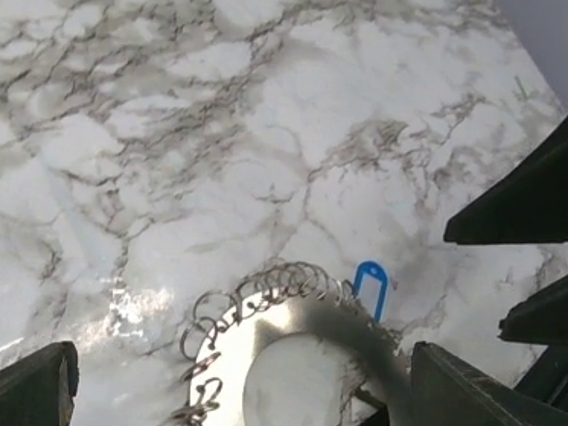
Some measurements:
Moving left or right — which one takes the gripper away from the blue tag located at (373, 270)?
left
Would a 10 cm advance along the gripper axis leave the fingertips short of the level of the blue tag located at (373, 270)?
yes
